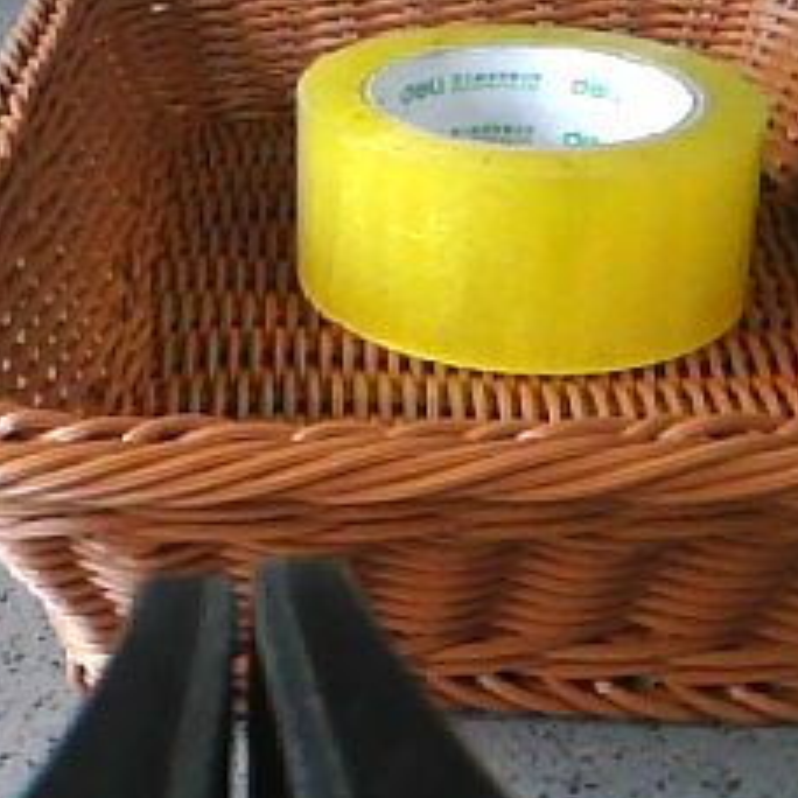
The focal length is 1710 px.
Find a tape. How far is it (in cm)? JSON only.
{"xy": [530, 197], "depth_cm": 36.9}
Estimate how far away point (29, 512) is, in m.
0.256
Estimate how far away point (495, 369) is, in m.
0.392
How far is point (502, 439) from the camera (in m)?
0.251
